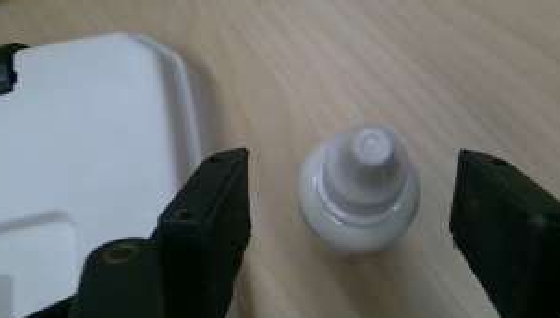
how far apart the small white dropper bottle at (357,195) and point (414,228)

8.0 cm

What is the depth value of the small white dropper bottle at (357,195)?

7.4 cm

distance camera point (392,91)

15.7 cm

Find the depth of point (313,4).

17.1 cm

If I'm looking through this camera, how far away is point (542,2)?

16.0 cm

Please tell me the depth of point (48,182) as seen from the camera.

13.3 cm

